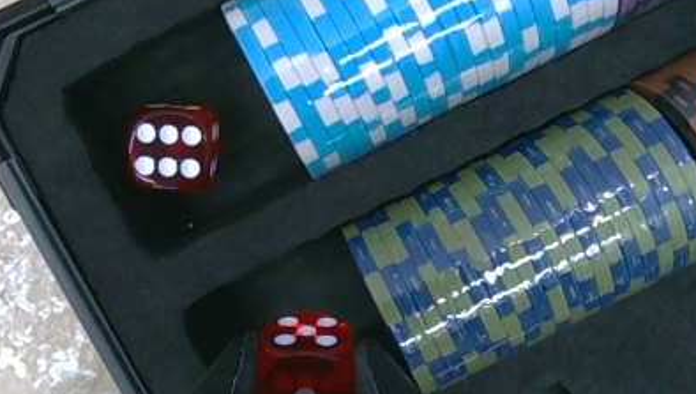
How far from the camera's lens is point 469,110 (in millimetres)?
158

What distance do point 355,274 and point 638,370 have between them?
6.6 centimetres

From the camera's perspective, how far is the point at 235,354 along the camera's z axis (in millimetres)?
131

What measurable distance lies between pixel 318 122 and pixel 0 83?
0.211 ft

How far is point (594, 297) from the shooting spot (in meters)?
0.15

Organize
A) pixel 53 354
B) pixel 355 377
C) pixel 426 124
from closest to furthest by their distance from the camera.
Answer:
1. pixel 355 377
2. pixel 426 124
3. pixel 53 354

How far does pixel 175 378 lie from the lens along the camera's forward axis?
16.1cm

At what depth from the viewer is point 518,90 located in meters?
0.16

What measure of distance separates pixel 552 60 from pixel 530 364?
0.07 m

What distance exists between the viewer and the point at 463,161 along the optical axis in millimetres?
160

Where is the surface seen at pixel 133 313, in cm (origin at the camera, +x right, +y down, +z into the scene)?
(-4.5, 2.4, 15.8)

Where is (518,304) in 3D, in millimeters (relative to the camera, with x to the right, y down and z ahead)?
(32, 20, 148)

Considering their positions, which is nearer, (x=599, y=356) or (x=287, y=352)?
(x=287, y=352)

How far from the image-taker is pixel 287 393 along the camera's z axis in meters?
0.14

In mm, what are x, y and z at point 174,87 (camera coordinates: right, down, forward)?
(-39, -24, 168)

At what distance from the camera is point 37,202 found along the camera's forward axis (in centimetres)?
15.2

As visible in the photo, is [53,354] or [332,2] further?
[53,354]

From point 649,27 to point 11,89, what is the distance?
0.427 feet

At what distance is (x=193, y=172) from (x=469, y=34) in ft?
0.21

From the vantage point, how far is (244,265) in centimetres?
15.9

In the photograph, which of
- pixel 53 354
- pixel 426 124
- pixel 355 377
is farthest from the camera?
pixel 53 354

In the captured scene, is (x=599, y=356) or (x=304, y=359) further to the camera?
(x=599, y=356)
